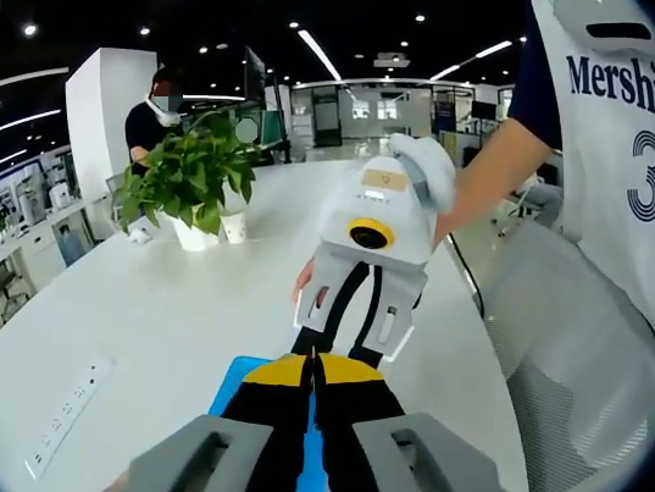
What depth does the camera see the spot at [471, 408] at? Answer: 22.1 centimetres.
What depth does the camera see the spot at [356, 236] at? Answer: 15.4 centimetres.
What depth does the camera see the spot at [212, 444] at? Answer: 4.5 centimetres.
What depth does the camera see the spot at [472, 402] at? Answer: 22.8 centimetres.
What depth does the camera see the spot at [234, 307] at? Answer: 42.2 centimetres.
